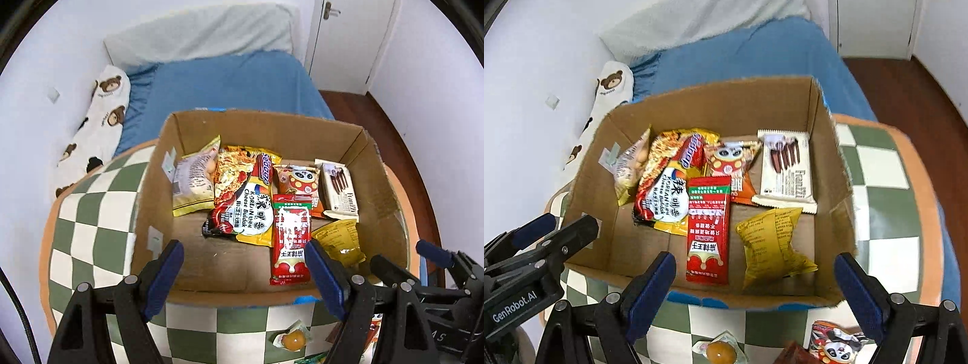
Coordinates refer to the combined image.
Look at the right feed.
Input: How long is the red sauce sachet @ 707,230 in reality? In cm, please.
Output: 14.2 cm.
